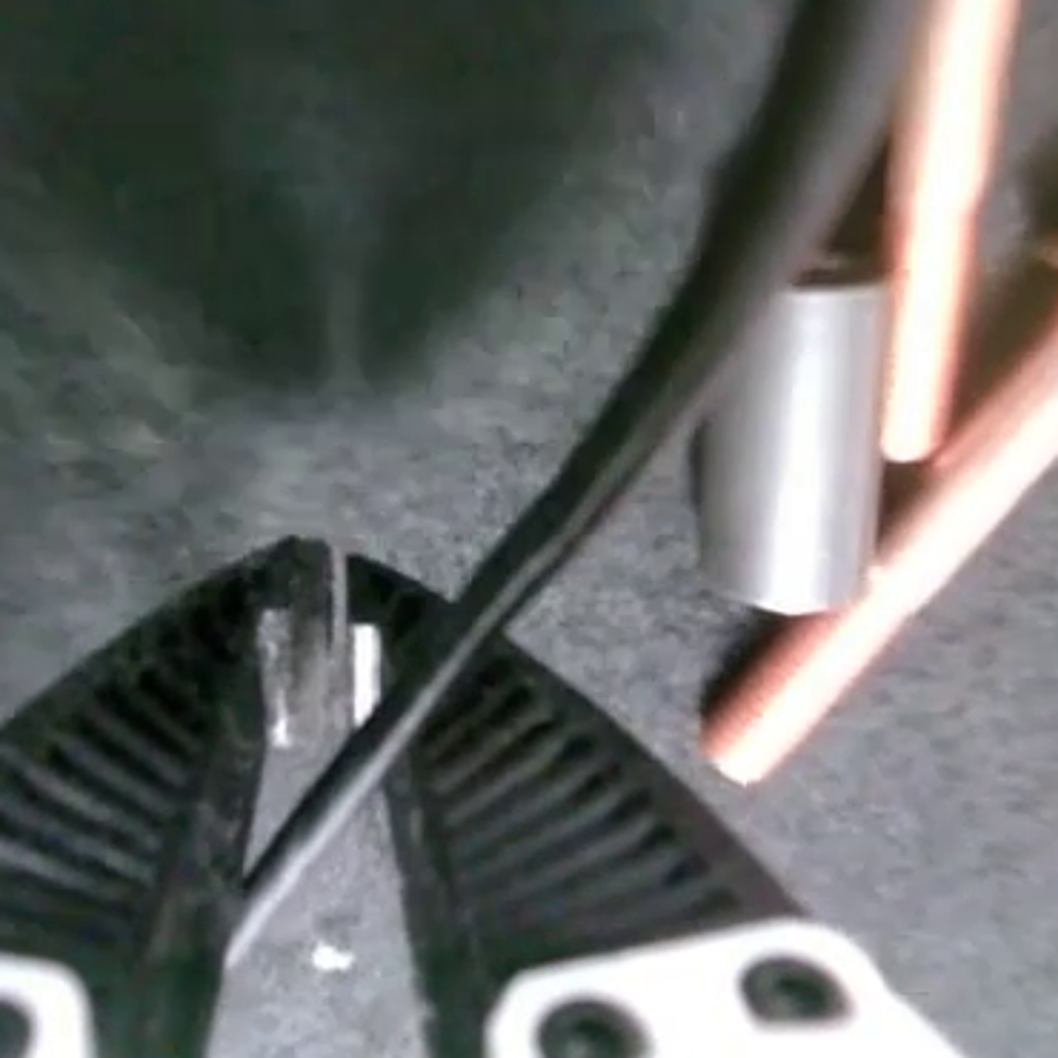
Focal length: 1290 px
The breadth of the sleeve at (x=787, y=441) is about 2 centimeters.
